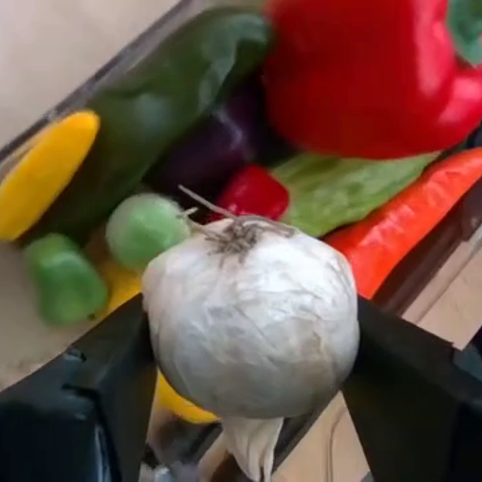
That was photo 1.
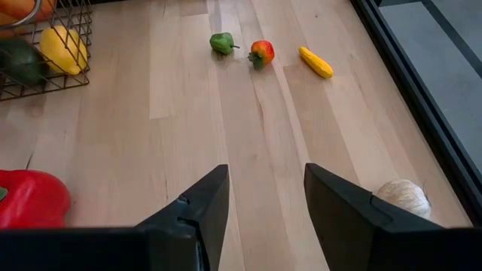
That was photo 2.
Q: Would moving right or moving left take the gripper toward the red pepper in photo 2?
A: left
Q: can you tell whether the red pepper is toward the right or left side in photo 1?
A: right
